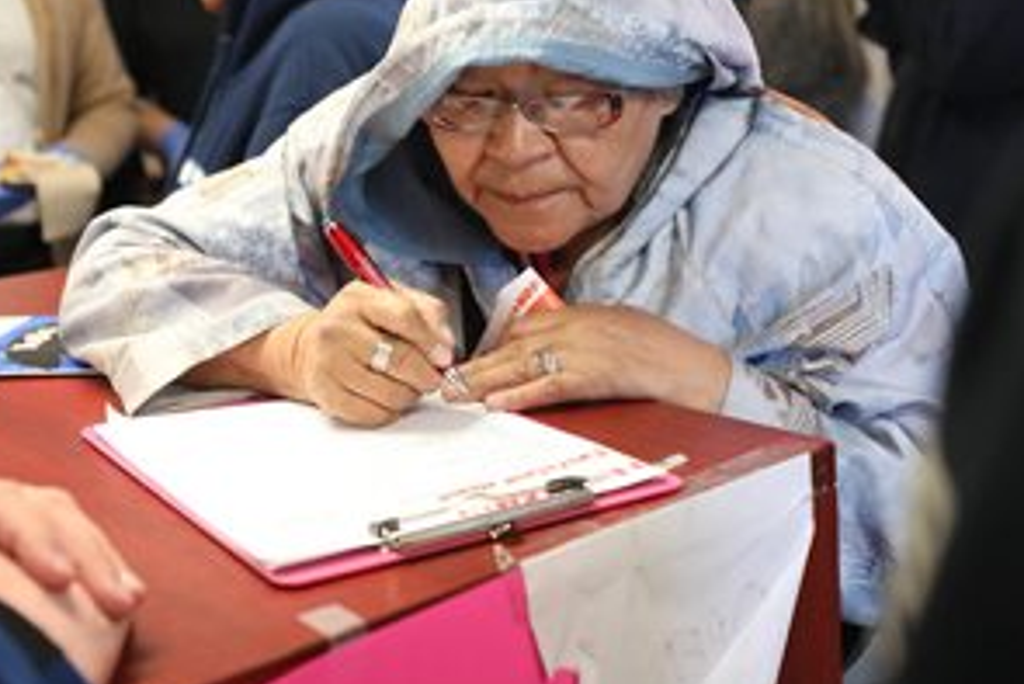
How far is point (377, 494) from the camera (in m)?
0.728
